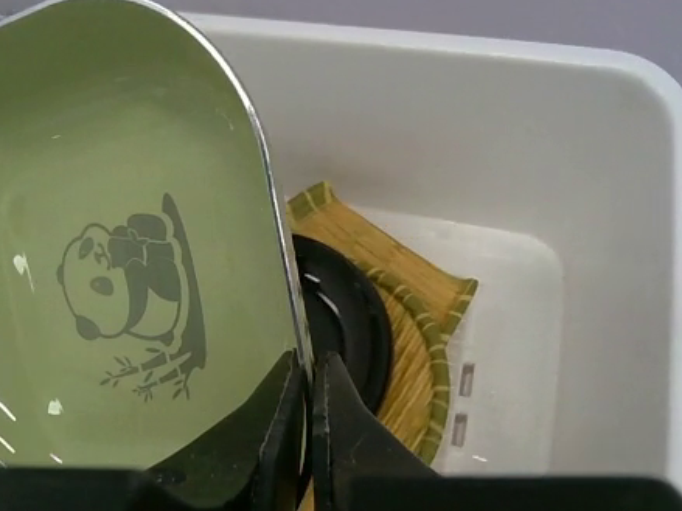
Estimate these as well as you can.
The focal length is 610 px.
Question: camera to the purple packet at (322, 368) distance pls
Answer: I can't find the purple packet in this picture.

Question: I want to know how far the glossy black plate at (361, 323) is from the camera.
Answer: 32.8 centimetres

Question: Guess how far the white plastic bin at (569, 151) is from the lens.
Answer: 32.8 centimetres

